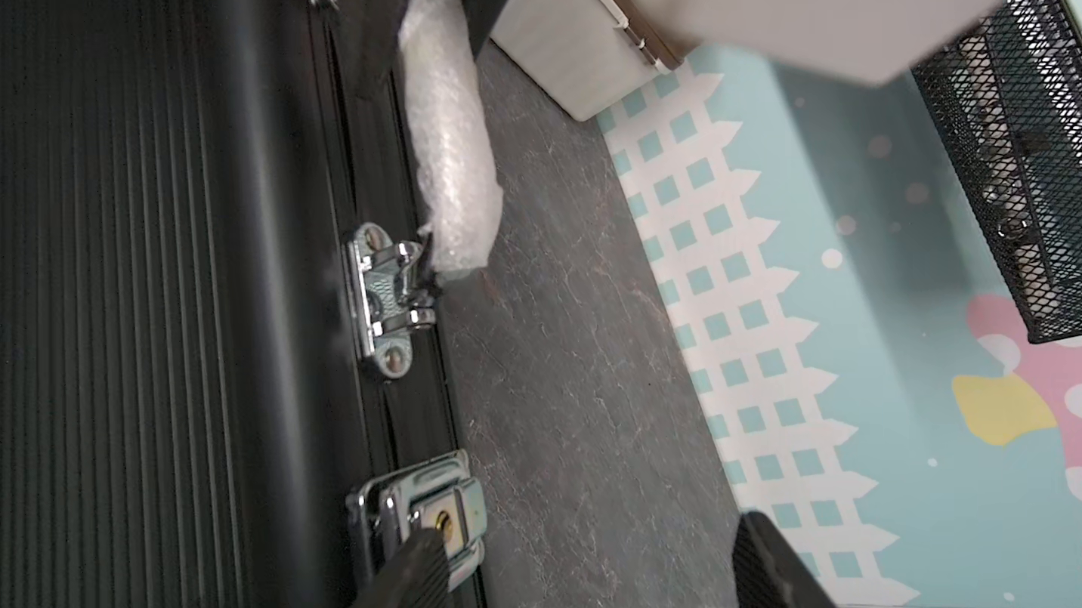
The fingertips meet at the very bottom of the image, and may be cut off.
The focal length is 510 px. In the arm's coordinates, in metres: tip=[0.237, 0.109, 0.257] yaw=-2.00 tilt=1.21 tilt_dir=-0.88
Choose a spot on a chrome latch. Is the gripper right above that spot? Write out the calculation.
Chrome latch: at (392, 304)
Where the gripper would land: (184, 584)
Gap right in the picture ≈ -0.032 m (measured in the arm's xy plane; from this camera angle, the point appears right of the landing spot)
Gap up in the picture ≈ 0.050 m
Picture right, in the arm's axes = (cos(yaw), sin(yaw)) = (cos(-2.00), sin(-2.00)) = (-0.416, -0.909)
Picture up, in the arm's axes = (-sin(yaw), cos(yaw)) = (0.909, -0.416)
Move = gap right × picture right + gap up × picture up = -0.032 × (-0.416, -0.909) + 0.050 × (0.909, -0.416) = (0.059, 0.008) m
New position = tip + move = (0.237, 0.109) + (0.059, 0.008) = (0.296, 0.117) m
Distance to move = √(0.059² + 0.008²) = 0.060 m
Lined up (within 0.02 m)? 0.060 ≥ 0.02, so no
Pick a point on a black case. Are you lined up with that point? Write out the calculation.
Black case: at (131, 424)
Where the gripper would land: (184, 584)
Gap right in the picture ≈ -0.065 m
Gap up in the picture ≈ 0.023 m
Picture right, in the arm's axes = (cos(yaw), sin(yaw)) = (cos(-2.00), sin(-2.00)) = (-0.416, -0.909)
Picture up, in the arm's axes = (-sin(yaw), cos(yaw)) = (0.909, -0.416)
Move = gap right × picture right + gap up × picture up = -0.065 × (-0.416, -0.909) + 0.023 × (0.909, -0.416) = (0.048, 0.050) m
New position = tip + move = (0.237, 0.109) + (0.048, 0.050) = (0.285, 0.159) m
Distance to move = √(0.048² + 0.050²) = 0.069 m
Lined up (within 0.02 m)? 0.069 ≥ 0.02, so no
